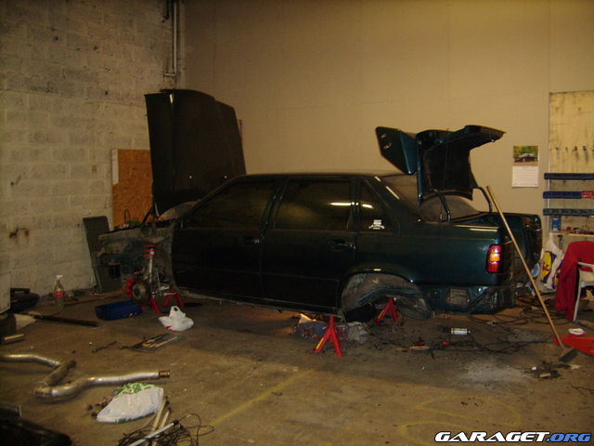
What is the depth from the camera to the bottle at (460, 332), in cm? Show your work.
Edges: (449, 331), (470, 332)
Physical size parallel to the image plane ≈ 19.1 cm
Apparent size = √((470 - 449)² + (332 - 331)²) = 21 px
Focal length ≈ 600 px
Distance = focal length · physical size / apparent size = 600 · 19.1 / 21 = 545.7 cm
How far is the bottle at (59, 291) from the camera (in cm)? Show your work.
Edges: (59, 274), (59, 307)
Physical size parallel to the image plane ≈ 36.5 cm
Apparent size = 307 - 274 = 33 px
Distance = focal length · physical size / apparent size = 600 · 36.5 / 33 = 663.6 cm
